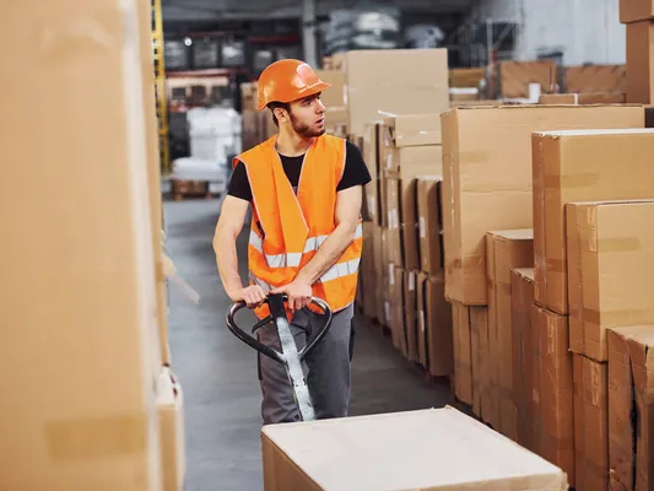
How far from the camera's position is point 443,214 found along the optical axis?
5184mm

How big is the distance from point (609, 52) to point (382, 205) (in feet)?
33.7

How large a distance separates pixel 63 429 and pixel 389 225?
18.3ft

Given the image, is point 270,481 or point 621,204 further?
point 621,204

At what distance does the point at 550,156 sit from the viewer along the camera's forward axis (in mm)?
3582

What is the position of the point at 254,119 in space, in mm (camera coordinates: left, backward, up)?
(1223, -17503, 2126)

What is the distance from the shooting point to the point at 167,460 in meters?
1.52

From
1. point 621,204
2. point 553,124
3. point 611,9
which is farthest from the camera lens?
point 611,9

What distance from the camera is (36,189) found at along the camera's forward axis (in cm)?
130

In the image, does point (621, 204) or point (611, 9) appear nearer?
point (621, 204)

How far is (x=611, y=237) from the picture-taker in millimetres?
3326

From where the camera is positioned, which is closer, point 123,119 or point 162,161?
point 123,119

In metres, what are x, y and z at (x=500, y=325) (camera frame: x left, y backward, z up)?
(-0.79, -4.69, -0.37)

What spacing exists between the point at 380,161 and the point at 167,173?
19.8m

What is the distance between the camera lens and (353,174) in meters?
3.73

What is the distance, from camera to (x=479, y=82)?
594 inches

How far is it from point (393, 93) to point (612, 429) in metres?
4.93

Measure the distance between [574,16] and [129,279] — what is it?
17548mm

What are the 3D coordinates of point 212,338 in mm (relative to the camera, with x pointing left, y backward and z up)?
(849, -7712, -689)

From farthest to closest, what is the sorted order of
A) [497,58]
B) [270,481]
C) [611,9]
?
1. [497,58]
2. [611,9]
3. [270,481]

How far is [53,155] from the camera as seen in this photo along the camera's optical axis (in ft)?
4.25

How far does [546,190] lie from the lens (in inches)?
143

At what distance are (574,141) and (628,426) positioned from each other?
972 millimetres
